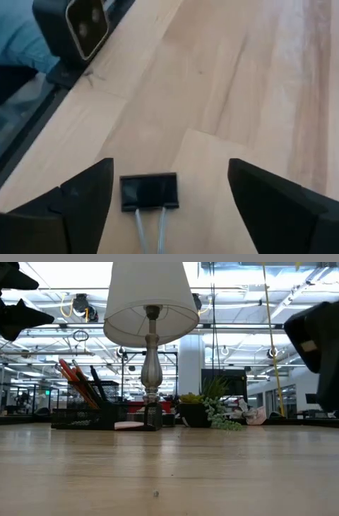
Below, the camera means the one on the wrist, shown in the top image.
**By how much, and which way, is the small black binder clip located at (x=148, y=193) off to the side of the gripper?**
Measured left/right from the fingertips, the small black binder clip located at (x=148, y=193) sits 0.011 m to the left.

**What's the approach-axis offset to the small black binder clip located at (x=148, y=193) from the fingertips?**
Along the tool axis, the small black binder clip located at (x=148, y=193) sits beyond the tool tip by 0.019 m.

